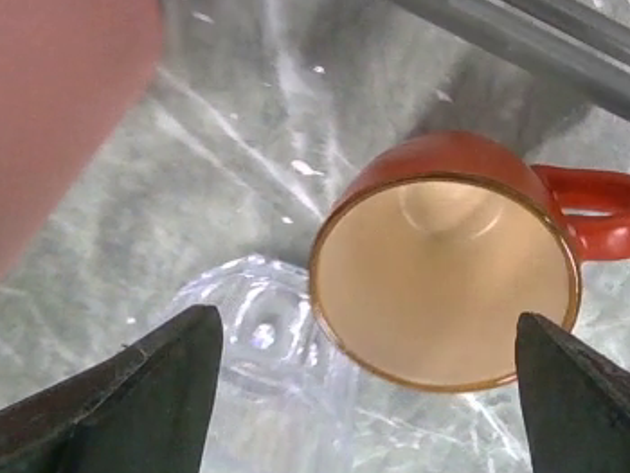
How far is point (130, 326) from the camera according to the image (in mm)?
268

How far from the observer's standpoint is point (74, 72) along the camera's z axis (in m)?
0.150

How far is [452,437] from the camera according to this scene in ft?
0.875

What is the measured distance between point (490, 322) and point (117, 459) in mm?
113

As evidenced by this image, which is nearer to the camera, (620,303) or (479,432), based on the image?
(620,303)

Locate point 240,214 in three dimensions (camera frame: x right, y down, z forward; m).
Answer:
(-0.024, -0.007, 0.233)

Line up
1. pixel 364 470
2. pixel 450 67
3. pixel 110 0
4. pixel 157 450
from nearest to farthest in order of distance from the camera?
pixel 157 450 < pixel 110 0 < pixel 450 67 < pixel 364 470

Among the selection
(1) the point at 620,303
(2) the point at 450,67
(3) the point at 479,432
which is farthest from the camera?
(3) the point at 479,432

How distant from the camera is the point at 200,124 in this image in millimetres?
218

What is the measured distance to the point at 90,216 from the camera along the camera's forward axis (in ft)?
0.806

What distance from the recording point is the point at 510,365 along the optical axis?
0.568 feet

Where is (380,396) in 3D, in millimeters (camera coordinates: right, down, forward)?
(25, 60, 262)

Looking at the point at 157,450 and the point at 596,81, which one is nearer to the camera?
the point at 596,81

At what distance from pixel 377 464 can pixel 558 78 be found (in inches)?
8.76

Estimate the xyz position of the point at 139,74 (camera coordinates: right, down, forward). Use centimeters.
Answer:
(-4.7, -4.4, 19.4)

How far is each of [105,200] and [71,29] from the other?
97 millimetres

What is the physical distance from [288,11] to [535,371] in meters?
0.117

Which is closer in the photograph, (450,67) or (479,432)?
(450,67)

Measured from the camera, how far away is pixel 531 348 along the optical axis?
5.60 inches

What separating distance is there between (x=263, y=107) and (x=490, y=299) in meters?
0.086

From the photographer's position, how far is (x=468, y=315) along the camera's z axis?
7.52 inches

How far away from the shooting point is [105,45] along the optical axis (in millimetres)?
165

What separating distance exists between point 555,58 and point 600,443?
2.22 inches
